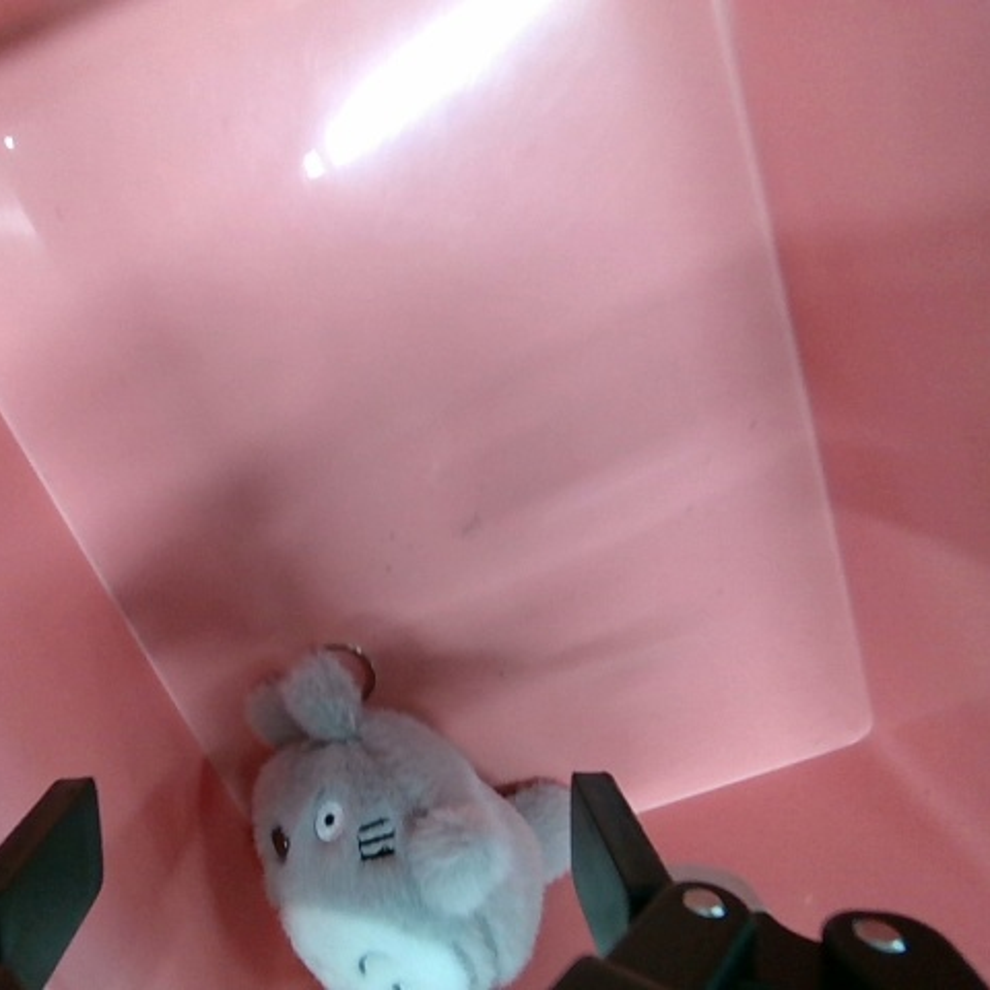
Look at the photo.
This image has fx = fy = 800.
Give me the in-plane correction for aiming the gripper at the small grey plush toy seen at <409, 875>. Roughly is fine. Right: 17 millimetres, then down: 46 millimetres.
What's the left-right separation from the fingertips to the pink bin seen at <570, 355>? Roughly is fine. Right: 62 millimetres.
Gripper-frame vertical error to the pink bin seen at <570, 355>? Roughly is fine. Up: 92 millimetres.
